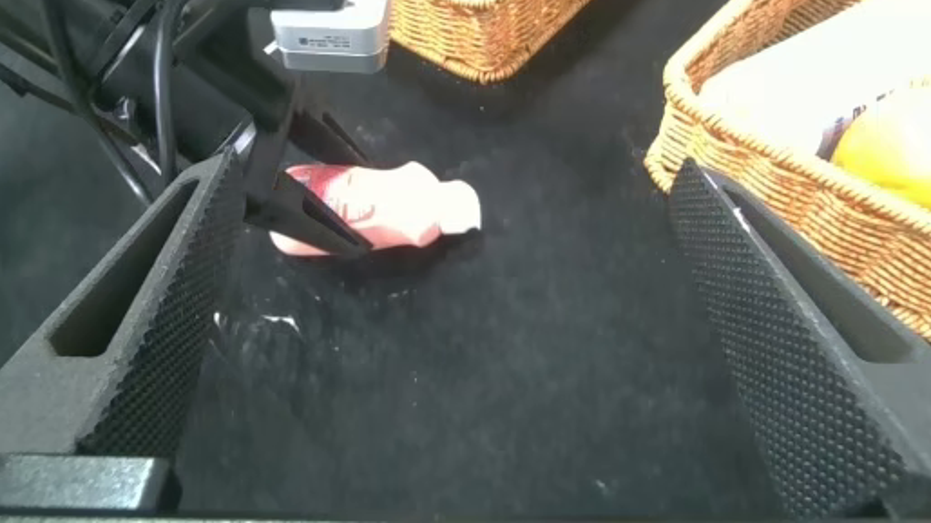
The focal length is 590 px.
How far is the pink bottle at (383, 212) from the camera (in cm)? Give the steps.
Physical size ≈ 4.1 cm
Edges: (383, 171), (384, 247)
Size in pixels = sqrt((384 - 383)^2 + (247 - 171)^2) = 76 px
Depth = focal length * physical size / size in pixels = 590 * 4.1 / 76 = 31.8 cm
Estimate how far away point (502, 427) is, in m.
0.269
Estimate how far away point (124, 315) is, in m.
0.094
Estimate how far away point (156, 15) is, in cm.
23.0
